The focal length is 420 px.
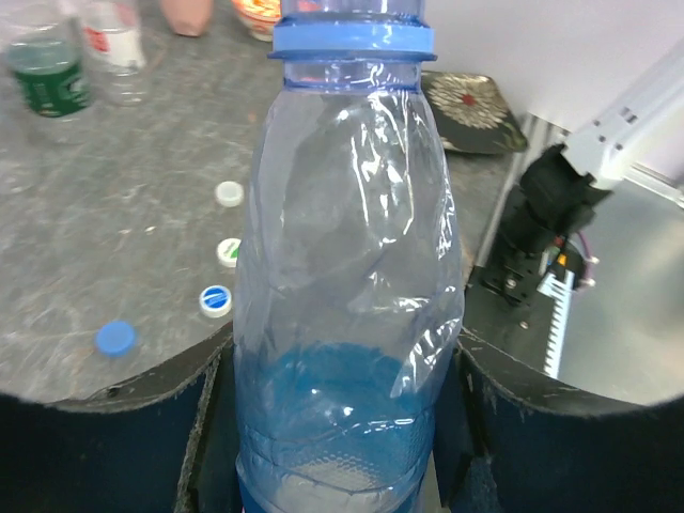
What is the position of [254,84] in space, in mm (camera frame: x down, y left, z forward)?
(-266, 144, 640)

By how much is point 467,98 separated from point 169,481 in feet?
2.498

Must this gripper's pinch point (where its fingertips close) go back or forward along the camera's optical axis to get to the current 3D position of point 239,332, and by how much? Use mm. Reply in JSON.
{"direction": "back", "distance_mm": 54}

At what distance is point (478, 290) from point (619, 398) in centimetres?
19.8

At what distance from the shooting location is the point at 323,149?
7.8 centimetres

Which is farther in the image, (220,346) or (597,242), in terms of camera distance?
(597,242)

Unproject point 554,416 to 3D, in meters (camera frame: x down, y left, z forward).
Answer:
(0.020, -0.026, 0.053)

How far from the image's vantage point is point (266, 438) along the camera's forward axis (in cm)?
8.7

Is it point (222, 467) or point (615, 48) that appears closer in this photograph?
point (222, 467)

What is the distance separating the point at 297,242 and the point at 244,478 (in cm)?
6.2

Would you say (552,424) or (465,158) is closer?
(552,424)

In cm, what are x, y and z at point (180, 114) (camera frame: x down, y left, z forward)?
(-19.7, 23.2, 57.2)

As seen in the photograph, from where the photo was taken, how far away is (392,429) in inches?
3.37

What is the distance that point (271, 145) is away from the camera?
8.2 centimetres

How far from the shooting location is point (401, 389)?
0.084m

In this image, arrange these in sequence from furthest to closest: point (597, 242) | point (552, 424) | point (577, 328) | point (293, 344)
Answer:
point (597, 242), point (577, 328), point (293, 344), point (552, 424)

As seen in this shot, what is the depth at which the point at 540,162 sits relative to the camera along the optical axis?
46.8 cm

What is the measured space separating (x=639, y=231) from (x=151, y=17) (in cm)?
85.0

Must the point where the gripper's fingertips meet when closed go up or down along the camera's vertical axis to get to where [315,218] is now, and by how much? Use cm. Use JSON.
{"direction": "up", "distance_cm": 2.6}

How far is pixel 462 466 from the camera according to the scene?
0.094 meters

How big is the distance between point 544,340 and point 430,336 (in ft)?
1.538

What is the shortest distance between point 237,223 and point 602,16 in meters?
0.606

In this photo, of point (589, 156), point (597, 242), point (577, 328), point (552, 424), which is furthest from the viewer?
point (597, 242)

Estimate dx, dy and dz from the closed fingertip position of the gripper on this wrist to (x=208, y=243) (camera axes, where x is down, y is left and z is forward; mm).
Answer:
(-35, 157, 325)

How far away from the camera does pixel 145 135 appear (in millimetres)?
541

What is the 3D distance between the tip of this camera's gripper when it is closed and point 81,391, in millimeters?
336

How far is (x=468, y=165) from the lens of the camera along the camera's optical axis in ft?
2.112
